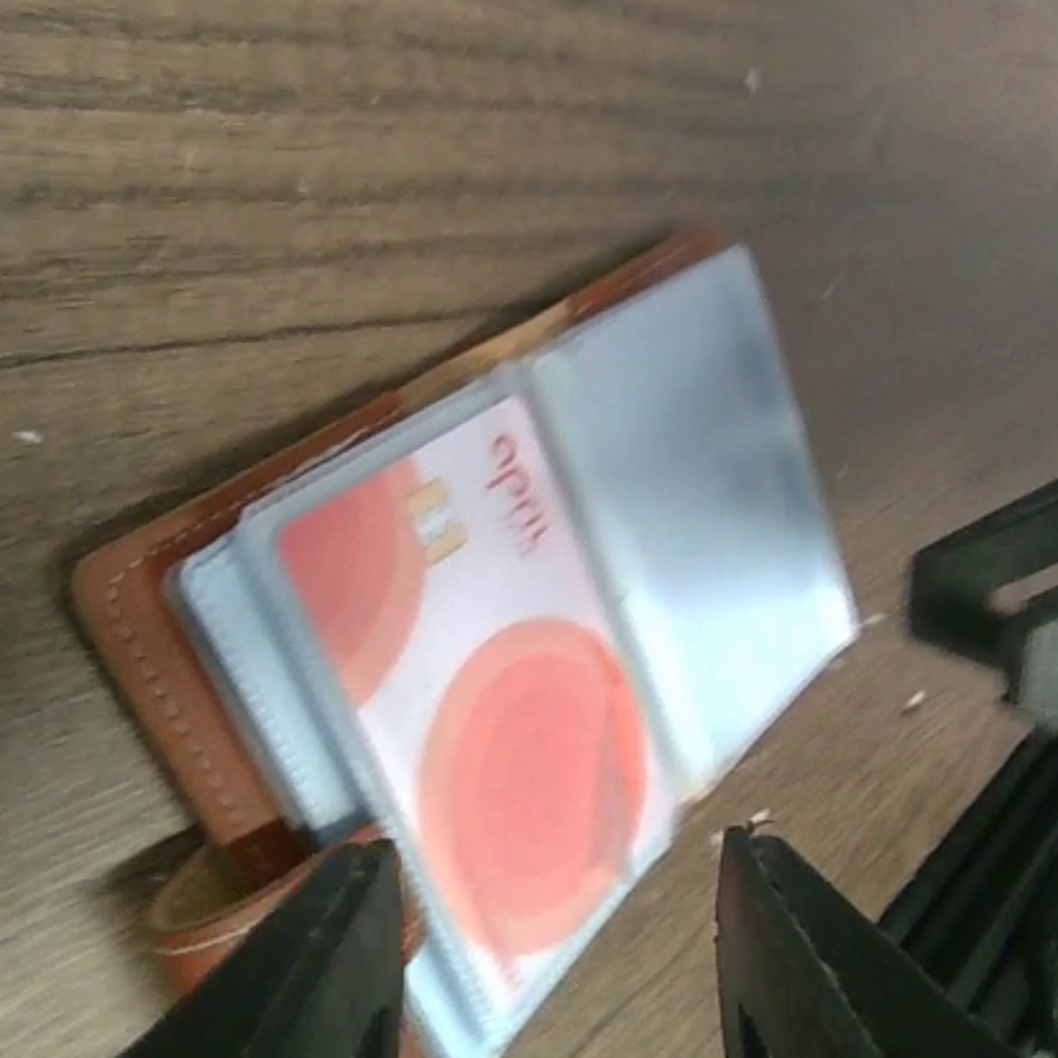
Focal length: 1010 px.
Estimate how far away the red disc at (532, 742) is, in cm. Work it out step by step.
Physical size ≈ 5.4 cm
Edge pixels: (532, 619), (532, 951)
Apparent size = 951 − 619 = 332 px
Depth = focal length × physical size / apparent size = 1010 × 5.4 / 332 = 16.4 cm
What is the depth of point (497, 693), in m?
0.16
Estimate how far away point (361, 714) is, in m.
0.14
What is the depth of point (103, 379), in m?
0.13
